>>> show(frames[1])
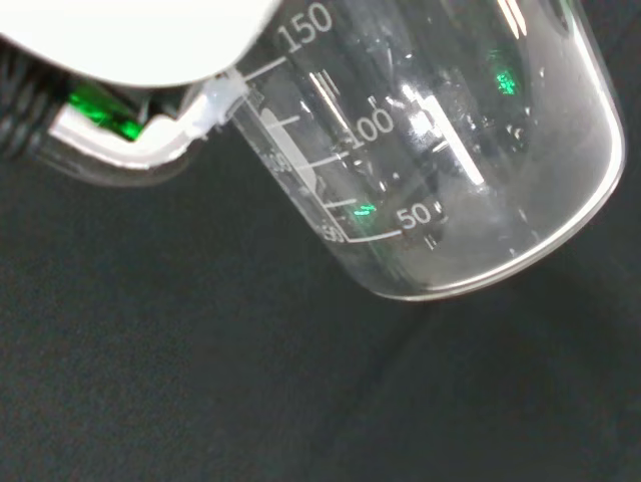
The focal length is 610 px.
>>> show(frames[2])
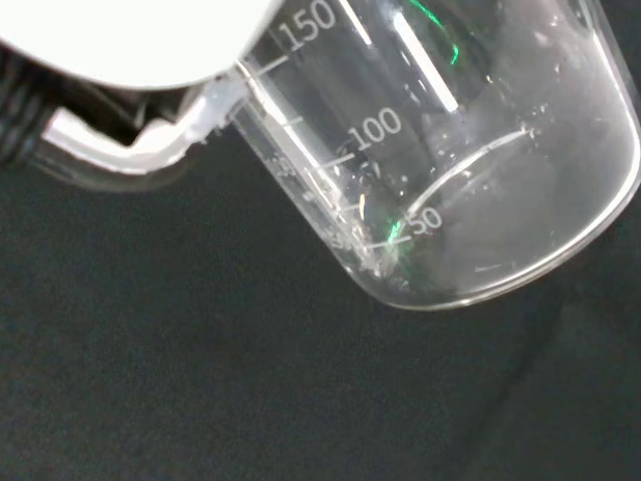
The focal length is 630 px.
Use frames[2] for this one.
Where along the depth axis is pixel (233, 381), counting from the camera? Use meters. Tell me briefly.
Depth: 0.246 meters.
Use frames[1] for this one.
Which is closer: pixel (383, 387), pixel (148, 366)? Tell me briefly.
It looks like pixel (148, 366) is nearer.
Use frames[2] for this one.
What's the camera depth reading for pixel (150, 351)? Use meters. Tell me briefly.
Pixel (150, 351) sits about 0.235 meters away.
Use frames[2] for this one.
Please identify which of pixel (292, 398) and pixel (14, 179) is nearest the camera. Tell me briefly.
Pixel (14, 179) is the nearer one.
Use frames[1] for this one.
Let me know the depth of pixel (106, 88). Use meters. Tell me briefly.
Looks like 0.128 meters.
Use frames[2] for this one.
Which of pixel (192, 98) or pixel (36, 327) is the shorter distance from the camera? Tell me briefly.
pixel (192, 98)
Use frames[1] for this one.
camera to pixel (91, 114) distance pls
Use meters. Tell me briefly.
I'd estimate 0.128 meters.
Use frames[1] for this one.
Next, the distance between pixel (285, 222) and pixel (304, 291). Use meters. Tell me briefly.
The distance is about 0.034 meters.
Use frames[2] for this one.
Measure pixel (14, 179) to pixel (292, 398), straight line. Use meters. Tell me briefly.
That's roughly 0.130 meters.
